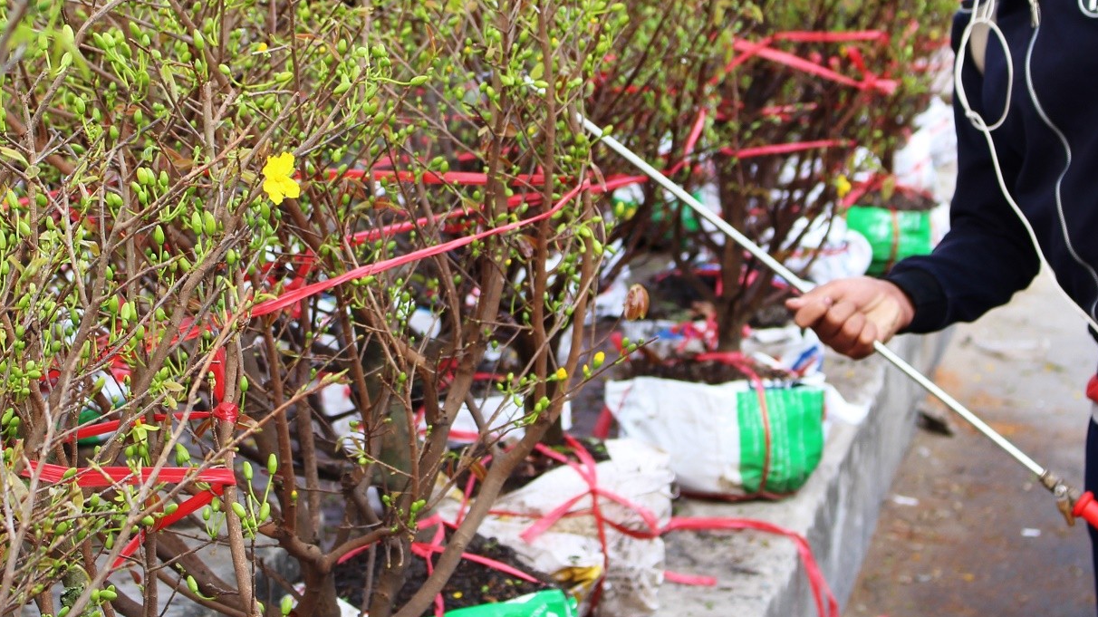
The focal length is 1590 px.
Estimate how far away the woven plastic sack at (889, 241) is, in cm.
544.9
